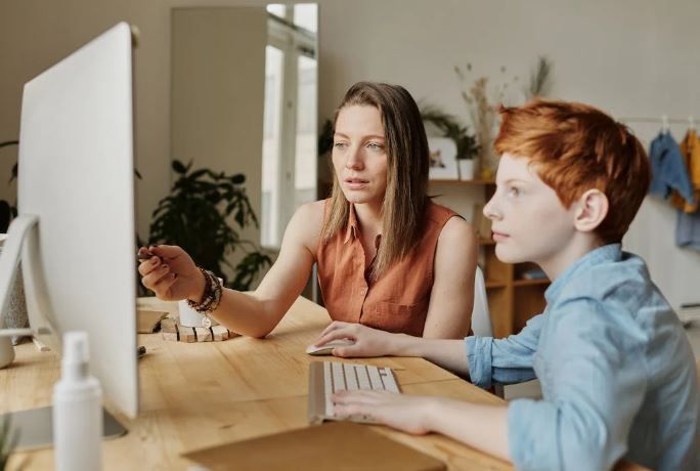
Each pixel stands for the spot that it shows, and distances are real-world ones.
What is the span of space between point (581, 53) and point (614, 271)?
14.2 feet

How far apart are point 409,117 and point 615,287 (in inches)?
35.7

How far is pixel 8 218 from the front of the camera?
314 cm

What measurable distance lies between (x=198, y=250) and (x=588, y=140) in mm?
2951

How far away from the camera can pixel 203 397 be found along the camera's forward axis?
1188 mm

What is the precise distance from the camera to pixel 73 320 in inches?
37.7

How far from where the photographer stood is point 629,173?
1.07 m

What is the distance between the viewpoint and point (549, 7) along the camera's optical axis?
16.0ft

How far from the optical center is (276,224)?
4.11m

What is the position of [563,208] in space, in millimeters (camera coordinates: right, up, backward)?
(300, 38, -1064)

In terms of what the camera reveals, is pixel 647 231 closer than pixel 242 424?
No

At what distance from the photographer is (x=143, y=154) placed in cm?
407

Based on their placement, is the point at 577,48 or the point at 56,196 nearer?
the point at 56,196

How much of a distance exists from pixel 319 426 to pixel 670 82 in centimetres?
500

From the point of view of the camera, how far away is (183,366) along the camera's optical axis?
1.40 metres

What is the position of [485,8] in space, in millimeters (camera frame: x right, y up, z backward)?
(841, 1406, -4691)

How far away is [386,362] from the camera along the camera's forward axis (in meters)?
1.42

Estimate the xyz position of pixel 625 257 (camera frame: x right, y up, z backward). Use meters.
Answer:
(0.40, -0.03, -1.10)

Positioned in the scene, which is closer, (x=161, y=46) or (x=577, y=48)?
(x=161, y=46)

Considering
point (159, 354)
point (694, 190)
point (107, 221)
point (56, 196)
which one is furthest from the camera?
point (694, 190)

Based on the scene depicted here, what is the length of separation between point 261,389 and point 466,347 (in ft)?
1.42

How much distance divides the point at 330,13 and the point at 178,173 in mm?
1268

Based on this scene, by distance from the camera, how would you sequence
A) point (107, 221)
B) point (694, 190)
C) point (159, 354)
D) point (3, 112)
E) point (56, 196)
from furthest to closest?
point (694, 190) > point (3, 112) > point (159, 354) > point (56, 196) > point (107, 221)
